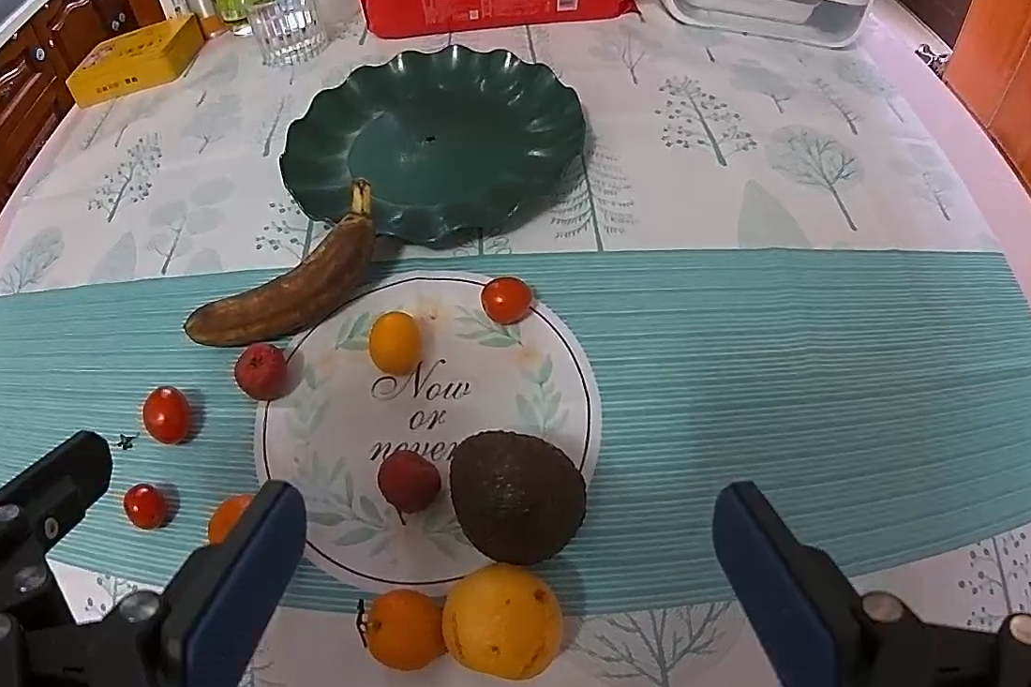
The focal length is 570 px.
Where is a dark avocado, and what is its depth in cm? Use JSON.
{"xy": [515, 494], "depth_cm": 24.6}
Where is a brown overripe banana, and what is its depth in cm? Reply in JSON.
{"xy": [285, 292], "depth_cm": 33.5}
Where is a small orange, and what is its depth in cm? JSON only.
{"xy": [402, 630], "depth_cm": 22.9}
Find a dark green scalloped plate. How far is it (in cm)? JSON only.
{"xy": [469, 142], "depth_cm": 44.1}
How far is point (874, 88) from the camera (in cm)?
49.7
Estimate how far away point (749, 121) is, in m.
0.459
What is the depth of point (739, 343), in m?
0.339
